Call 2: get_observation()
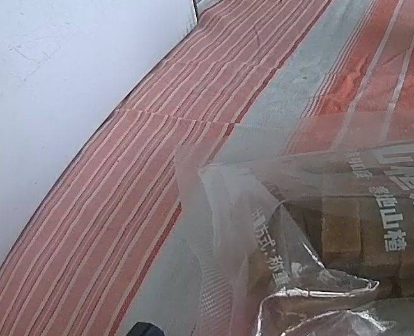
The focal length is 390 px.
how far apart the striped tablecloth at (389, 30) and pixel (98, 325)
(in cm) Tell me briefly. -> The striped tablecloth at (389, 30) and pixel (98, 325) are 21.7 centimeters apart.
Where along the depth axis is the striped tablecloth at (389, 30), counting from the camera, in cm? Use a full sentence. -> The striped tablecloth at (389, 30) has a depth from the camera of 20.9 centimeters.
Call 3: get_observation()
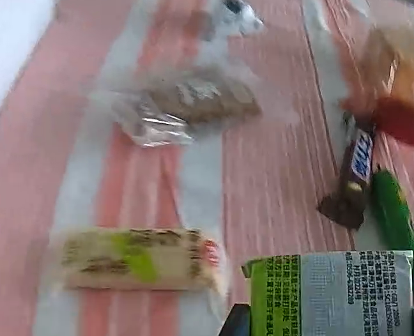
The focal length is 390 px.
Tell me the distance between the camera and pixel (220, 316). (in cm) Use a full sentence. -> From where the picture was taken, pixel (220, 316) is about 21.3 centimeters away.
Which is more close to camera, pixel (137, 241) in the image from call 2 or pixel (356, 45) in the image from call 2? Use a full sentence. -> Comparing pixel (137, 241) in the image from call 2 with pixel (356, 45) in the image from call 2, the nearer to the camera is pixel (137, 241) in the image from call 2.
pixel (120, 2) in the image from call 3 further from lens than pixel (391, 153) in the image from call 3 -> yes
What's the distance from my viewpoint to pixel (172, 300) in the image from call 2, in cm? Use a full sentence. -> The distance from the camera to pixel (172, 300) in the image from call 2 comes out to 12.6 centimeters.
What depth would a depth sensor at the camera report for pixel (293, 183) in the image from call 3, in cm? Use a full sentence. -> The estimated depth of pixel (293, 183) in the image from call 3 from the camera is 28.2 centimeters.
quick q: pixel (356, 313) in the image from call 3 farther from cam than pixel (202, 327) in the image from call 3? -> no
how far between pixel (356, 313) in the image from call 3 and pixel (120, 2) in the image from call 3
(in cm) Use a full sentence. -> Going straight from pixel (356, 313) in the image from call 3 to pixel (120, 2) in the image from call 3 covers 42.5 centimeters.
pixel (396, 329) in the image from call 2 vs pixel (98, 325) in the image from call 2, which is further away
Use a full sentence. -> Of pixel (396, 329) in the image from call 2 and pixel (98, 325) in the image from call 2, the more distant from the viewpoint is pixel (98, 325) in the image from call 2.
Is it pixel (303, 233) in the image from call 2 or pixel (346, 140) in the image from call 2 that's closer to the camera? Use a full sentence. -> Between pixel (346, 140) in the image from call 2 and pixel (303, 233) in the image from call 2, the nearer to the camera turns out to be pixel (303, 233) in the image from call 2.
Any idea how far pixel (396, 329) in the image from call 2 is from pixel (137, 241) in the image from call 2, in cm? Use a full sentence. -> The actual distance between pixel (396, 329) in the image from call 2 and pixel (137, 241) in the image from call 2 is close to 9.7 centimeters.
